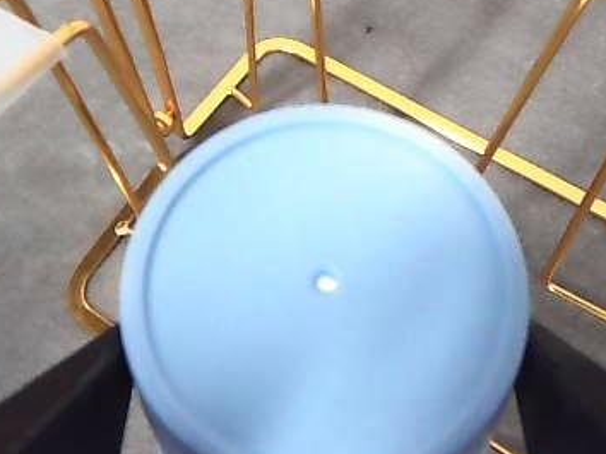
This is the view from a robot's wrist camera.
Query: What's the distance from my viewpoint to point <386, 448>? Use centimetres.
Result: 9.9
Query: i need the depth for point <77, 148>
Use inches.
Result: 11.2
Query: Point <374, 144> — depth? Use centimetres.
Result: 11.6
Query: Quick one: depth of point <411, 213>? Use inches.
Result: 4.4
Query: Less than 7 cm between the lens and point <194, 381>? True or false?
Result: false
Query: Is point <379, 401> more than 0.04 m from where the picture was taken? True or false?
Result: true
